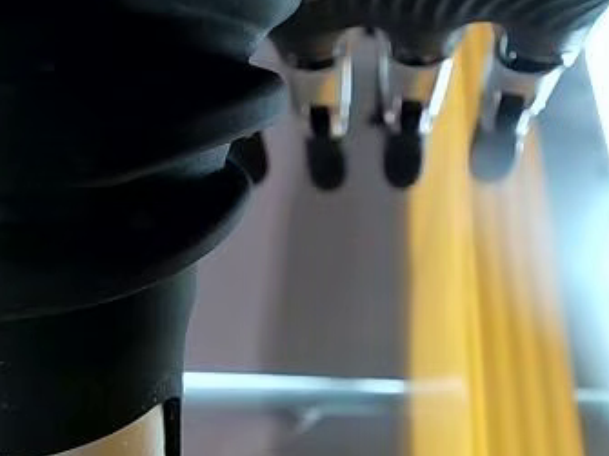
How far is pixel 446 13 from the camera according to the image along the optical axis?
0.352ft

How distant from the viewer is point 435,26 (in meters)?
0.112

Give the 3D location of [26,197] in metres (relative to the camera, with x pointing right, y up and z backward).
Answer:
(-0.029, 0.003, -0.059)

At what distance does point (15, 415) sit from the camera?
0.077m

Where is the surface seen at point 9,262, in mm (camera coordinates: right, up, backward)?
(-32, -4, -61)

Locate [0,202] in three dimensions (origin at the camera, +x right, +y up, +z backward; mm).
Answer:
(-32, 3, -59)

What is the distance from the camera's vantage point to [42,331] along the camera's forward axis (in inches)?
2.81

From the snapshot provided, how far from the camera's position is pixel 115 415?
0.273 feet

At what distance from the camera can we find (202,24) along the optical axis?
6.2 cm

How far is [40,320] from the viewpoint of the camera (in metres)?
0.070

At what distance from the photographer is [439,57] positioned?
130 mm

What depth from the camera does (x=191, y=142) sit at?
2.50 inches
